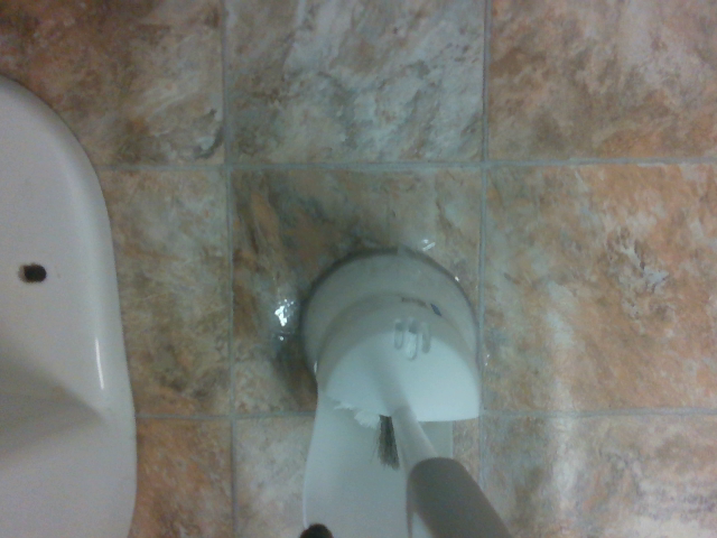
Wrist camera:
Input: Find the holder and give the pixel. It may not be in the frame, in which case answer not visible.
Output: x=392, y=349
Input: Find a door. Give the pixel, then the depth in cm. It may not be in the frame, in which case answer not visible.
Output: not visible
